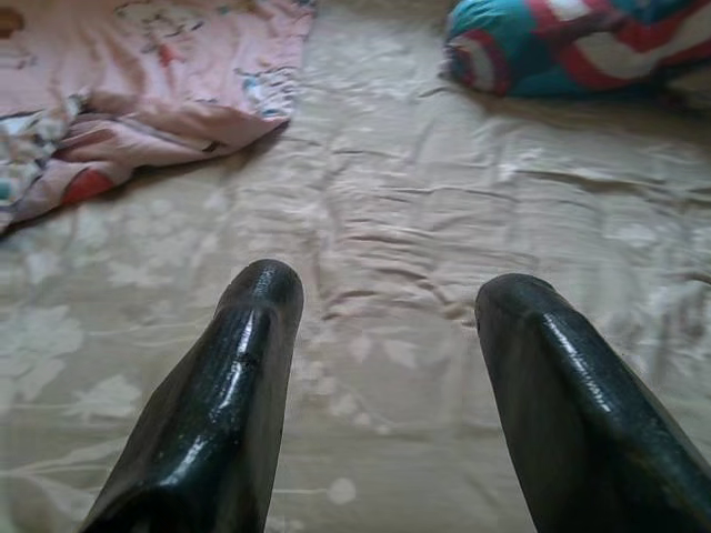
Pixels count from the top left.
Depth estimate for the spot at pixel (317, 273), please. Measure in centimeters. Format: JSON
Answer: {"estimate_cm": 53.7}
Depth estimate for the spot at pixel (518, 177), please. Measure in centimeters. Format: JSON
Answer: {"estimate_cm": 74.4}
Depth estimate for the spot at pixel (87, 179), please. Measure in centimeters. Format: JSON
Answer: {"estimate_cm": 55.8}
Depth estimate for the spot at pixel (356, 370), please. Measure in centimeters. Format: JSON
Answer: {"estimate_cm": 45.0}
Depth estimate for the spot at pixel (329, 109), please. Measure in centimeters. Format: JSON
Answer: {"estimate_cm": 82.2}
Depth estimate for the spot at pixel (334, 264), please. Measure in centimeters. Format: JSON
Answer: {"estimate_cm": 55.1}
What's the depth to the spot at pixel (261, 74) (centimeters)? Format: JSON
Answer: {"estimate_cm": 84.6}
